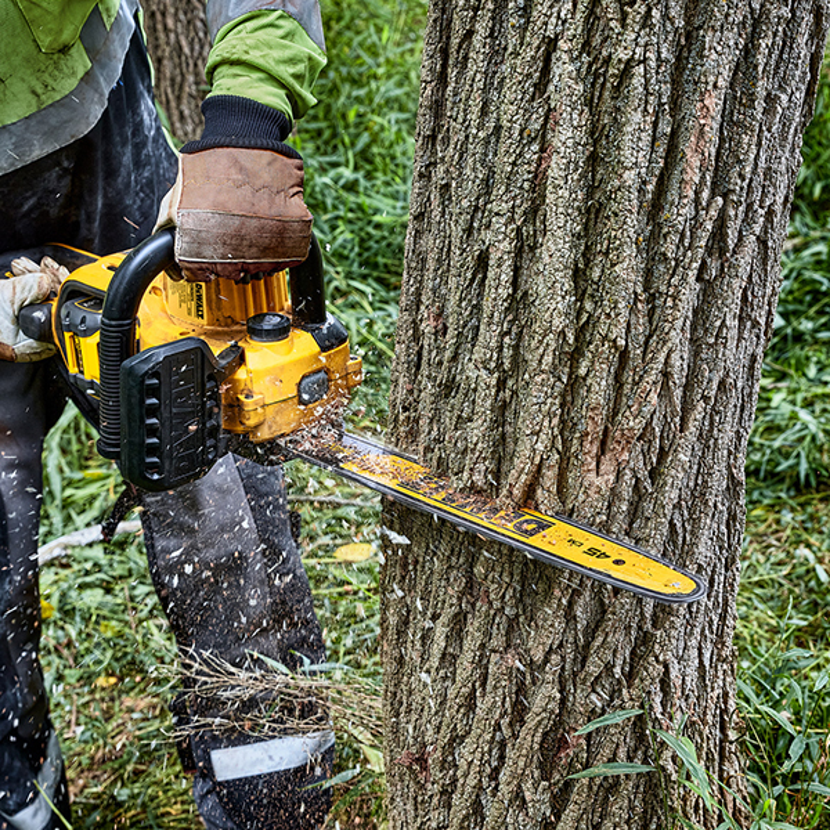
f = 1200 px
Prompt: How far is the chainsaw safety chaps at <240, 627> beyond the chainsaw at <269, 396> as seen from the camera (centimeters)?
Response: 22.1

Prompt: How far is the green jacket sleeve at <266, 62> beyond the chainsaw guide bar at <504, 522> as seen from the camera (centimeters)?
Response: 21.3

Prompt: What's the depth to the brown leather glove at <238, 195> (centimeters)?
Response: 115.2

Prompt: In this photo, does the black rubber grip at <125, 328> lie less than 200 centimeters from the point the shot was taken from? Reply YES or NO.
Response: YES

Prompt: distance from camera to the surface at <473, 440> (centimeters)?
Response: 104.4

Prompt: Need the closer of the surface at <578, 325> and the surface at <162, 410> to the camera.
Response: surface at <578, 325>

